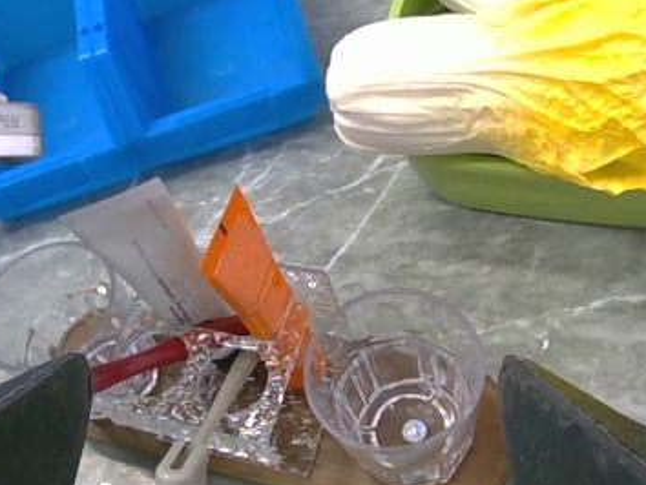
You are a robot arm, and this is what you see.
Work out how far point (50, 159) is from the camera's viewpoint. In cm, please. About 55.1 cm.
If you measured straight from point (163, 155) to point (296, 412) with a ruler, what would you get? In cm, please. About 25.0 cm.
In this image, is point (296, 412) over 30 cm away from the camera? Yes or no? Yes.
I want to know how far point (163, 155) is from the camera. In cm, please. About 56.4 cm.
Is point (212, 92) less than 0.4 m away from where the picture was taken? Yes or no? No.
